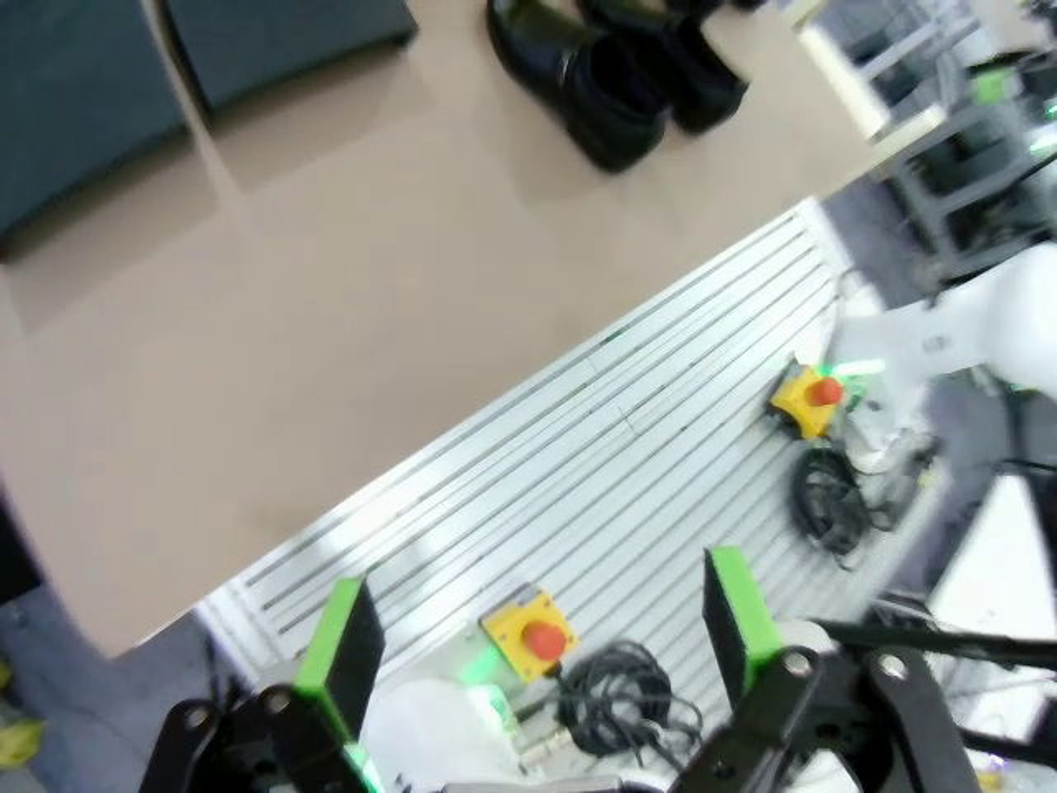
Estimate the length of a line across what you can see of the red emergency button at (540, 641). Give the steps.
True size ~ 4.2 cm
Opposite edges: (522, 641), (565, 641)
Size in the image = 565 - 522 = 43 px
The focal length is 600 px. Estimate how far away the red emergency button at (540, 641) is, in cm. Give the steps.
Depth = focal length * true size / size in the image = 600 * 4.2 / 43 = 58.6 cm
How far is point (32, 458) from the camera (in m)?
0.382
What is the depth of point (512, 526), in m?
0.666
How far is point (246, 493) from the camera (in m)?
0.449
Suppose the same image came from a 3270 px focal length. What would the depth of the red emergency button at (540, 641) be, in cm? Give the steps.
Depth = focal length * true size / size in the image = 3270 * 4.2 / 43 = 319.4 cm
